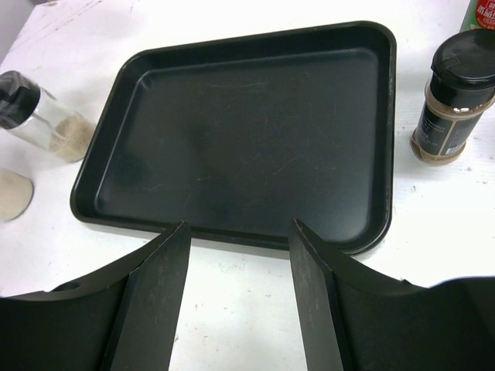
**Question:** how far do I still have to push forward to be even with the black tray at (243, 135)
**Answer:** Roughly 0.176 m ahead of the tips.

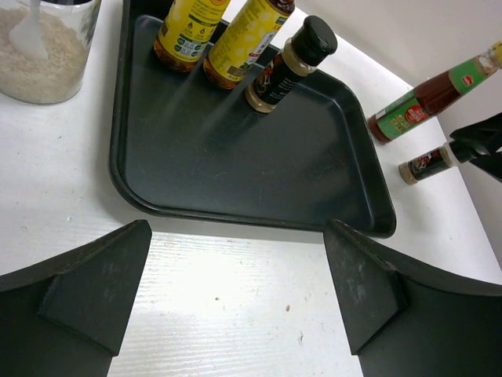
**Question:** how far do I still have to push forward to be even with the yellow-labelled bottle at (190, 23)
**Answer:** Roughly 0.190 m ahead of the tips.

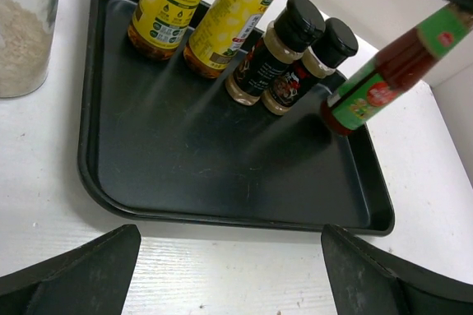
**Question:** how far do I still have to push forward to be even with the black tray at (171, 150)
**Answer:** Roughly 0.113 m ahead of the tips.

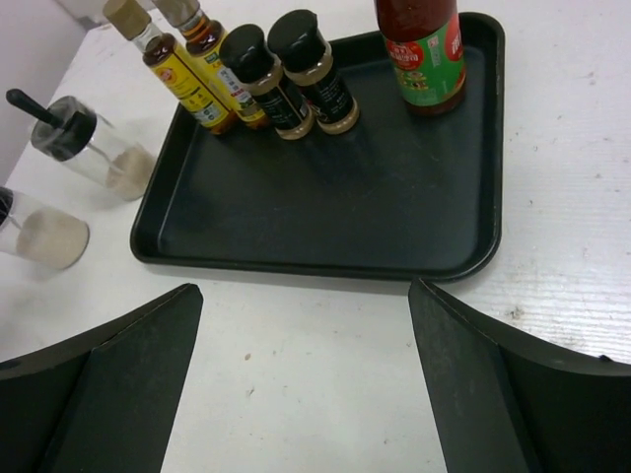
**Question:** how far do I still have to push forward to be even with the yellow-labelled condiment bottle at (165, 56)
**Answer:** Roughly 0.267 m ahead of the tips.

